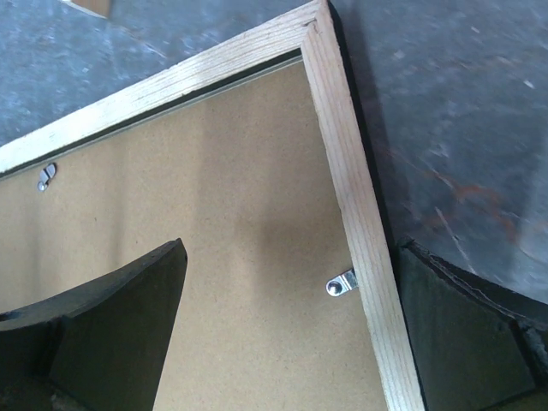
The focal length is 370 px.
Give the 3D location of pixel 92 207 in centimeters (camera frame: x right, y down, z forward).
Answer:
(-10.8, 0.1, 22.5)

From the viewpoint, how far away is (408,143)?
0.154m

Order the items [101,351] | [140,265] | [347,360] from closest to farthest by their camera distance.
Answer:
[101,351] < [140,265] < [347,360]

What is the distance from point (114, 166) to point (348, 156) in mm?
137

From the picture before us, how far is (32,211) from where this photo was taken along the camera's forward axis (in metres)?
0.248

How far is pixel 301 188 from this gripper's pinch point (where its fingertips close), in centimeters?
3.2

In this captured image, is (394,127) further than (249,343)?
No

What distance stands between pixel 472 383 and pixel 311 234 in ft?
0.309

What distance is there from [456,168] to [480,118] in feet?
0.070

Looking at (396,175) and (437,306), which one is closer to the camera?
(437,306)

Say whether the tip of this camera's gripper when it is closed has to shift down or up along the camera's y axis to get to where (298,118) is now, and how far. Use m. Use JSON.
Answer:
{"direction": "up", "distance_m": 0.056}

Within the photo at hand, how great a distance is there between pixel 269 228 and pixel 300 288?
3.2cm

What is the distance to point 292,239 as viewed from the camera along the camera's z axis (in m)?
0.172

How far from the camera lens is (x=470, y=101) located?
14.3 cm

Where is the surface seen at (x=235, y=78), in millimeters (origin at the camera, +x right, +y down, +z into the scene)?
(-18, -59, 174)

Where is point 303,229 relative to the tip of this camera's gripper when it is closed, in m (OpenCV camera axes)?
(0.008, -0.007, 0.020)

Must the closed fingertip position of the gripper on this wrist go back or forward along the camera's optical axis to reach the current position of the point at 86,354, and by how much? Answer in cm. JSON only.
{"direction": "back", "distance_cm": 6.9}

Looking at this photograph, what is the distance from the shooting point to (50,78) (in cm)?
23.7

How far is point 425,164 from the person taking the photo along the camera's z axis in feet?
0.500

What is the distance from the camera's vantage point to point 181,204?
197mm

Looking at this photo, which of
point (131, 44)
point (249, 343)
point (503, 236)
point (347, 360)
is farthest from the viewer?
point (131, 44)

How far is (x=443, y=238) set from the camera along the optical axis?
15.2 centimetres

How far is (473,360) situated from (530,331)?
0.024m

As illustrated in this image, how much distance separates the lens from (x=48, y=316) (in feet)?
0.247

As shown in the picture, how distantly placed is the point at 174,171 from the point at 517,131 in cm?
15.8

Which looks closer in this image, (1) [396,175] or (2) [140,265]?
(2) [140,265]

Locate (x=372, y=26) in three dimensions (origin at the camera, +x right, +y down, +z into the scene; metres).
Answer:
(0.042, -0.077, 0.156)
